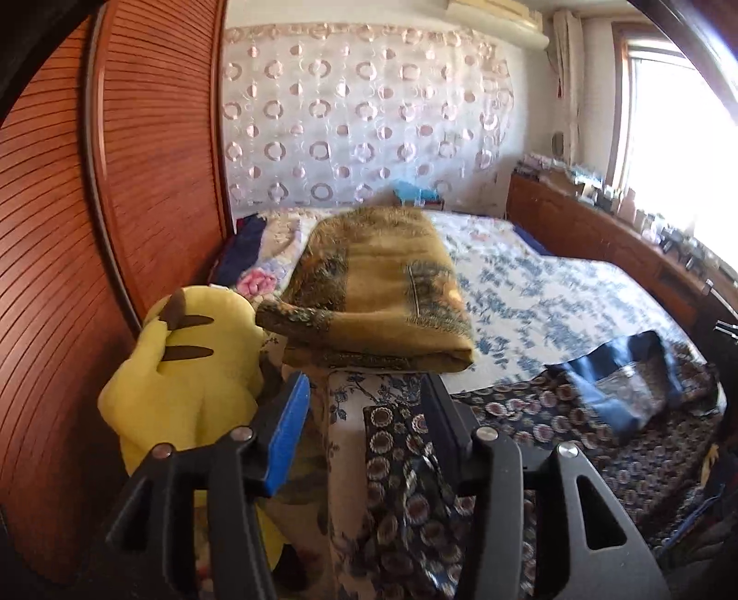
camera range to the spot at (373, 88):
1.51 m
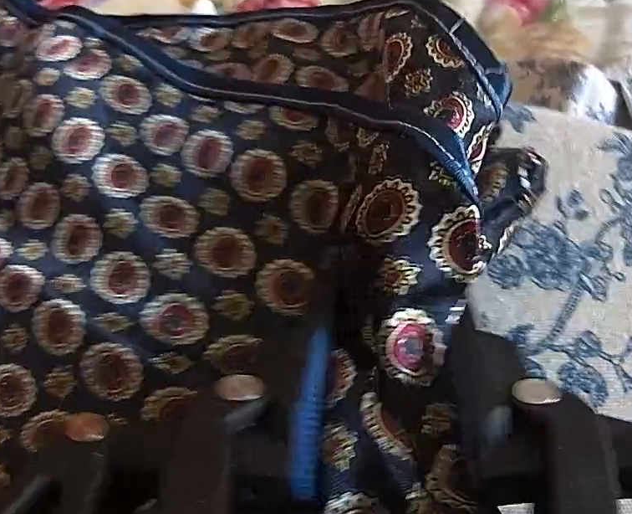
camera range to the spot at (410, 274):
0.11 m
